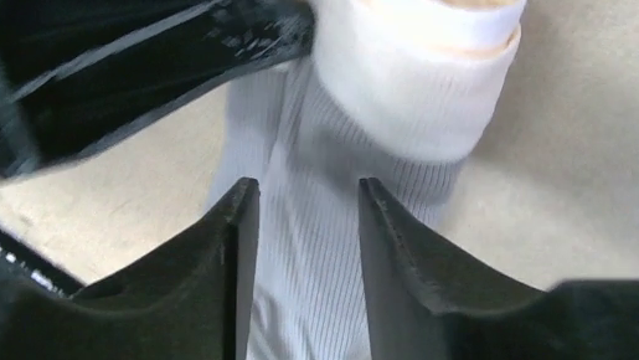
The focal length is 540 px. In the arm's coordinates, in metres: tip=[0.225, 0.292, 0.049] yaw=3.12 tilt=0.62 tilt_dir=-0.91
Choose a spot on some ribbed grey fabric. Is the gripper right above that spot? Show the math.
Ribbed grey fabric: at (298, 148)
Where the gripper would land: (333, 159)
Gap right in the image ≈ -0.012 m
Gap up in the image ≈ 0.002 m
Image right, in the arm's axes = (cos(yaw), sin(yaw)) = (cos(3.12), sin(3.12)) = (-1.000, 0.022)
Image up, in the arm's axes = (-sin(yaw), cos(yaw)) = (-0.022, -1.000)
Move = gap right × image right + gap up × image up = -0.012 × (-1.000, 0.022) + 0.002 × (-0.022, -1.000) = (0.012, -0.002) m
New position = tip + move = (0.225, 0.292) + (0.012, -0.002) = (0.237, 0.290) m
Distance to move = √(0.012² + (-0.002)²) = 0.012 m
Lined up (within 0.02 m)? 0.012 < 0.02, so yes
